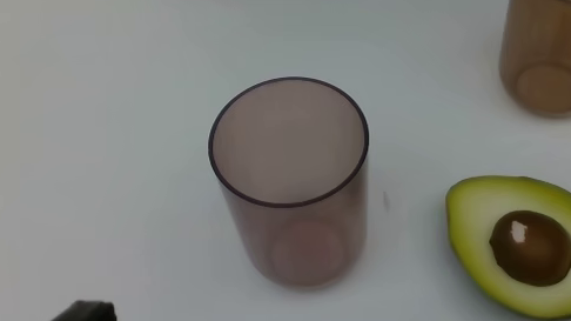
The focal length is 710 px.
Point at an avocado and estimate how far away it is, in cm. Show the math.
Pixel: (531, 243)
Endpoints: (533, 179), (533, 316)
Apparent span = 316 - 179 = 137 px
Actual span ~ 7.2 cm
Depth = focal length * actual span / apparent span = 710 * 7.2 / 137 = 37.3 cm
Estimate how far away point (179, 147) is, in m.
0.442
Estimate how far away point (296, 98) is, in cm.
35.0
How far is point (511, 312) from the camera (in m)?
0.369
